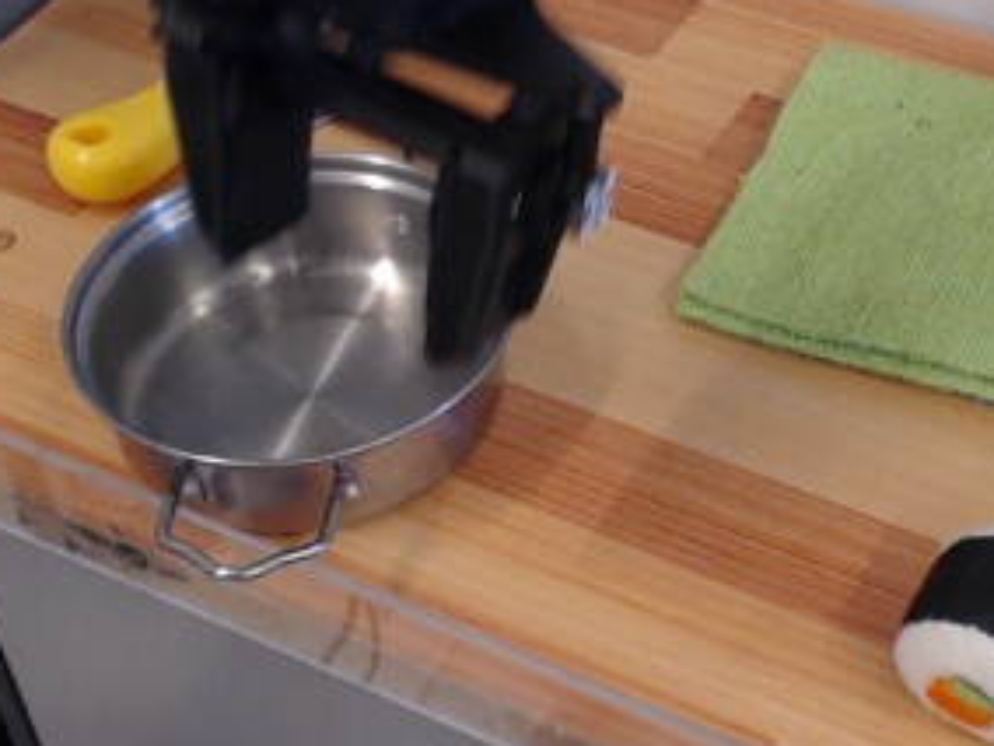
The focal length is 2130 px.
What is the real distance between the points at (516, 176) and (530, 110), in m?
0.013
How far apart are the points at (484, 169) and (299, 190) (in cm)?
7.8
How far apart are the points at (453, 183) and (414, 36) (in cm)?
2.7
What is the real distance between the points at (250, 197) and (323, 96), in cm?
3.5
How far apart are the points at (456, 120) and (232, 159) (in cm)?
5.3
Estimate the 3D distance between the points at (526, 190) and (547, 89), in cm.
2.3
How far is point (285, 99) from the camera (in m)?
0.407
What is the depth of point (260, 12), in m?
0.410
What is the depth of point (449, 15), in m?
0.383
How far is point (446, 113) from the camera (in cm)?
39.1
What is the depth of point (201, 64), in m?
0.400
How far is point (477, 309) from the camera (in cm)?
39.5
